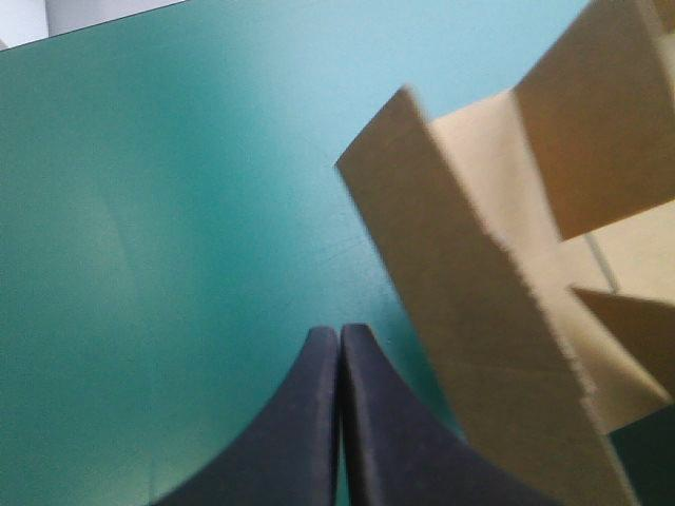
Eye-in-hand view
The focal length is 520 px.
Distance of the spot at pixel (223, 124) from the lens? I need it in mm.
525 mm.

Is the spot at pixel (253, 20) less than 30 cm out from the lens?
Nope.

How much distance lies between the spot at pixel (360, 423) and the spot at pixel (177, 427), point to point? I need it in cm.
39.3 cm.

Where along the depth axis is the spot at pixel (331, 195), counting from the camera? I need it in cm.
48.5 cm.

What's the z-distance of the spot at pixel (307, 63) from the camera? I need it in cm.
54.1 cm.

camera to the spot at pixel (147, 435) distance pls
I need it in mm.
425 mm.

